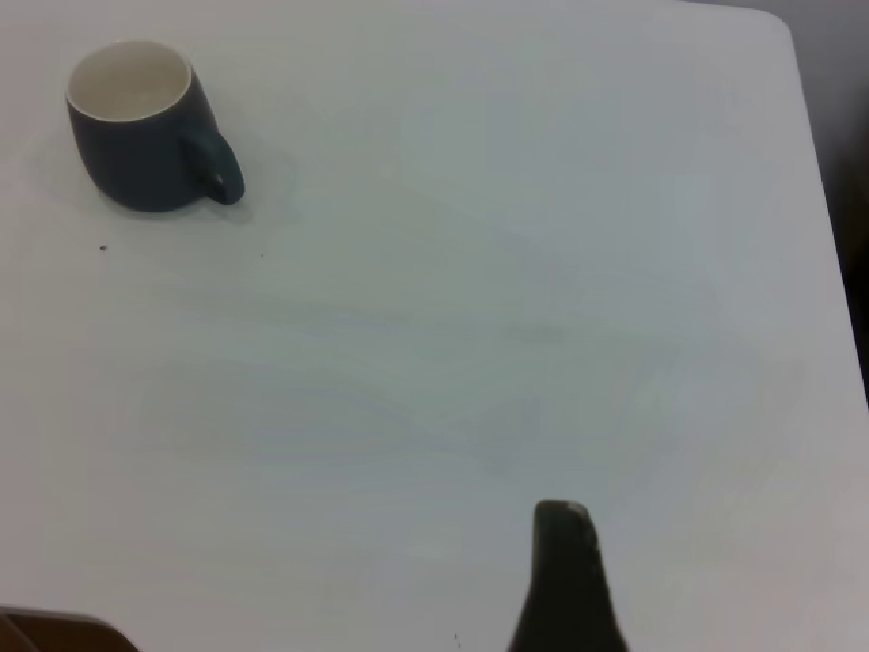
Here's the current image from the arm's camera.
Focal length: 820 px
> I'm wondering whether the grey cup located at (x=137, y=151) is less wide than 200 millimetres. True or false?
True.
